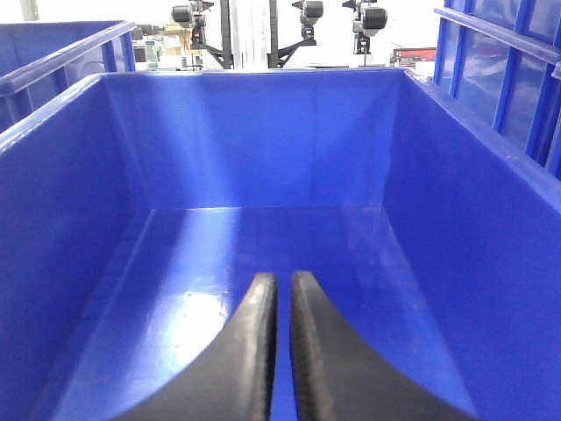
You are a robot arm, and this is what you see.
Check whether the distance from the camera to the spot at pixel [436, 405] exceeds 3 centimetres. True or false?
true
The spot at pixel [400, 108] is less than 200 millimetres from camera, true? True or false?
false
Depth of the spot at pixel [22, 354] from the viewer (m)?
0.299 metres
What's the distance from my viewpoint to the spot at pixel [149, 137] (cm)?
49.9 centimetres
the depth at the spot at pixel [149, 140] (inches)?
19.7 inches
